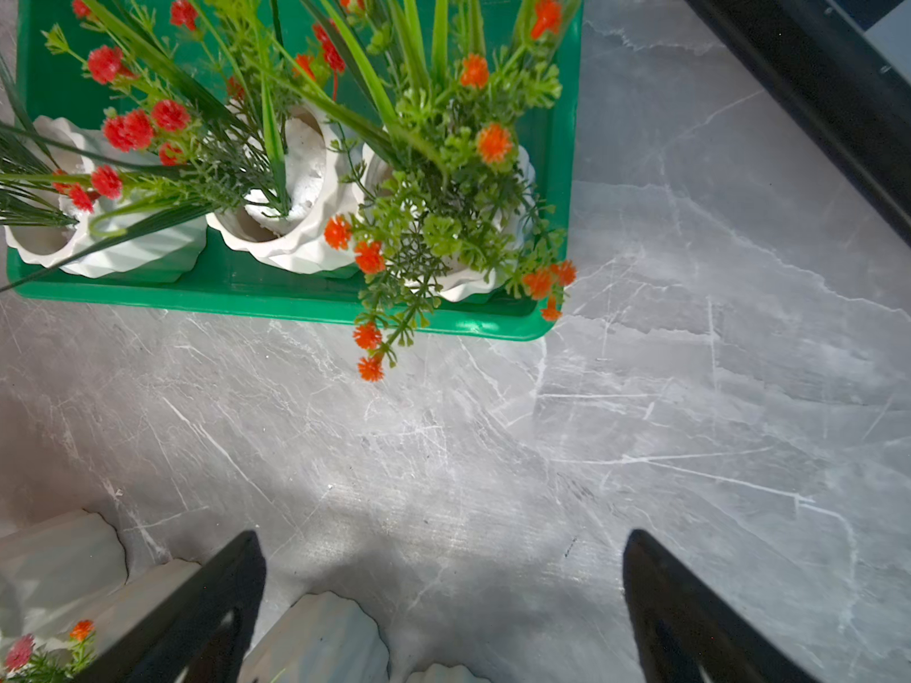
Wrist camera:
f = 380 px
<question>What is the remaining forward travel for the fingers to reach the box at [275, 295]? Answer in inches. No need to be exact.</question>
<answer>6 inches</answer>
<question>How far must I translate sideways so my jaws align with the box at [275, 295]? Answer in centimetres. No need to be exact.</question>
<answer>left 10 centimetres</answer>
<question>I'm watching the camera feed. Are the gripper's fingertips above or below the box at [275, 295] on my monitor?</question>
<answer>below</answer>
